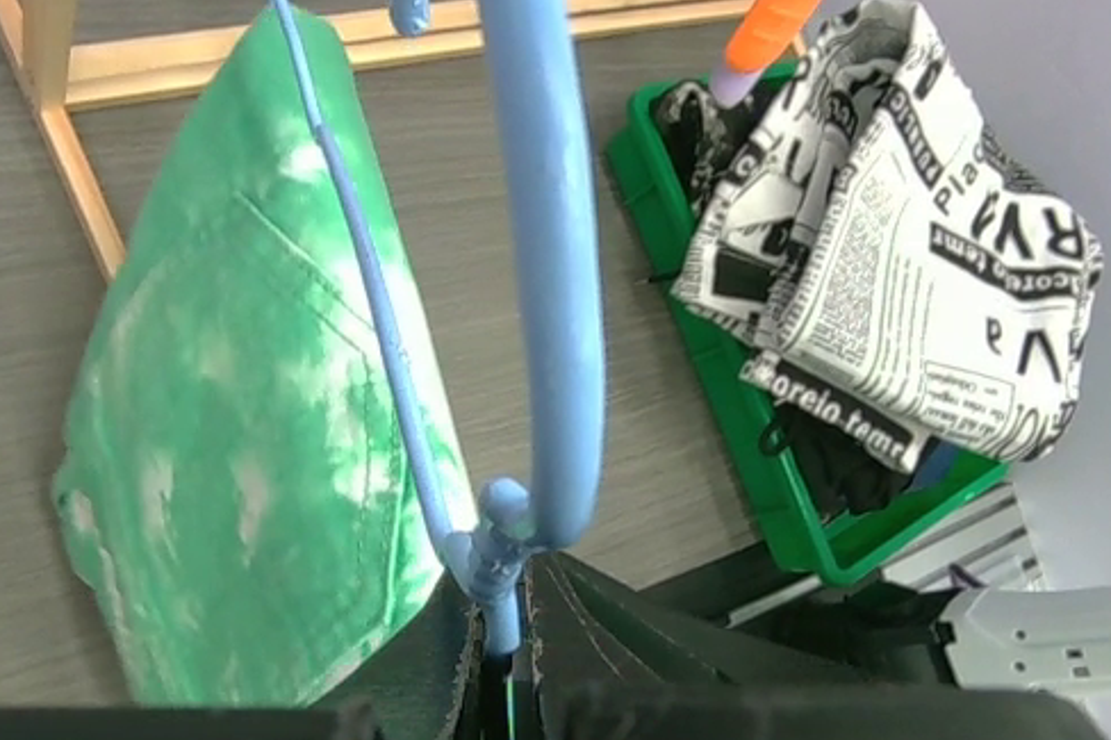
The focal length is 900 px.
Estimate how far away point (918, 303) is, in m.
0.554
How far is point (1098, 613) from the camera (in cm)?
47.0
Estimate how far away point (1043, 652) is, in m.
0.484
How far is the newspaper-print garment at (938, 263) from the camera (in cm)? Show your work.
Physical span ≈ 25.0 cm
Opposite edges: (750, 139), (1081, 358)
Span in pixels = √((1081 - 750)² + (358 - 139)²) = 397 px
Depth = focal length · physical span / span in pixels = 900 · 25.0 / 397 = 56.7 cm
